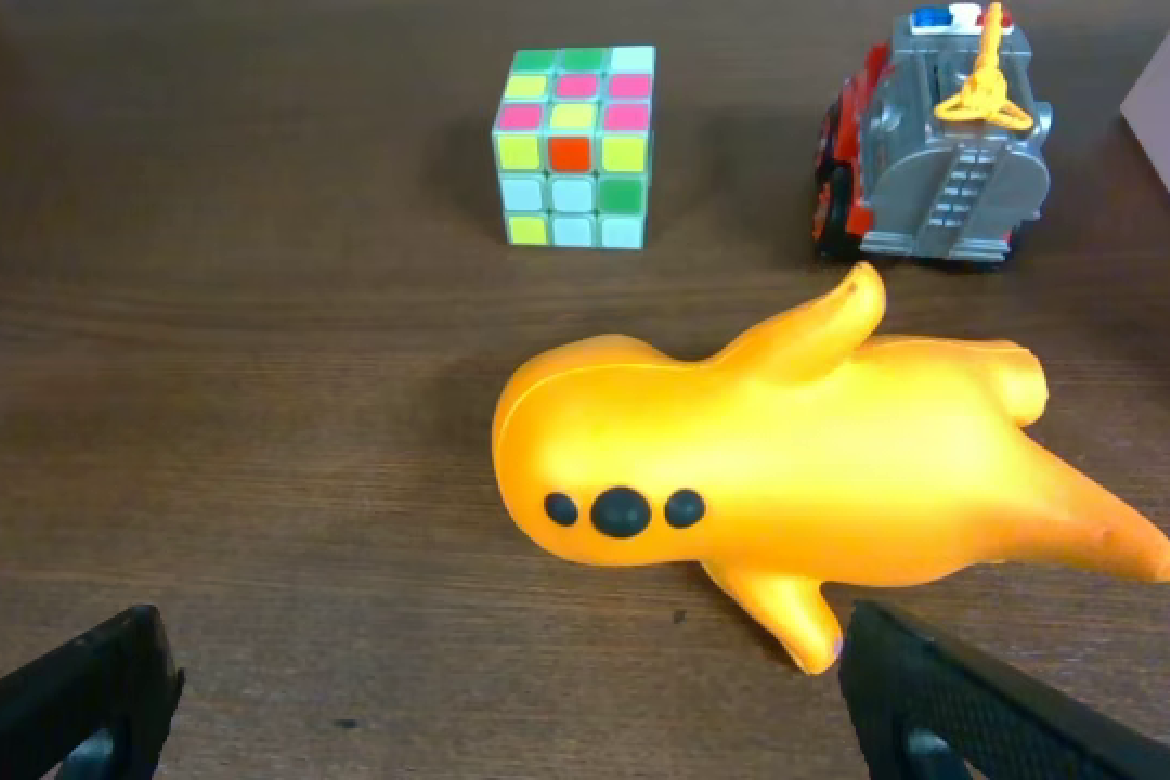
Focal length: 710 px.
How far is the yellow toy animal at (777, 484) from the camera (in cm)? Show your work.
True span ≈ 12.6 cm
Endpoints: (541, 547), (1038, 416)
Span in the image = √((1038 - 541)² + (547 - 416)²) = 514 px
Distance from the camera = focal length × true span / span in the image = 710 × 12.6 / 514 = 17.4 cm
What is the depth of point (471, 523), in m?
0.227
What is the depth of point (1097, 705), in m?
0.177
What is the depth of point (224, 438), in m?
0.260
